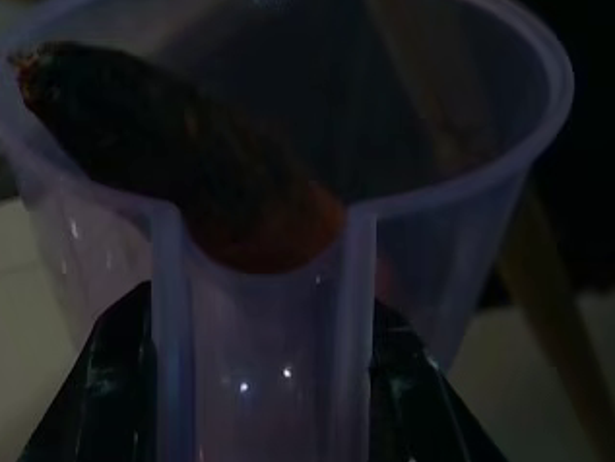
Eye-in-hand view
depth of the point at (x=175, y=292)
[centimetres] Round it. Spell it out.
Nine centimetres
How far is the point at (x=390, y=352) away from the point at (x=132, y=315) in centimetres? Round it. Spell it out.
Three centimetres
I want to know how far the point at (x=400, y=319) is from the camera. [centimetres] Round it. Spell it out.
Nine centimetres
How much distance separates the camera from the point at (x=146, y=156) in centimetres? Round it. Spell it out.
Ten centimetres
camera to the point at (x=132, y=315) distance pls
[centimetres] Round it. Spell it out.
Eight centimetres
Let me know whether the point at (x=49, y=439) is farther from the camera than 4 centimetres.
Yes
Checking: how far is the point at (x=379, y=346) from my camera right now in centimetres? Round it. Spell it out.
Nine centimetres
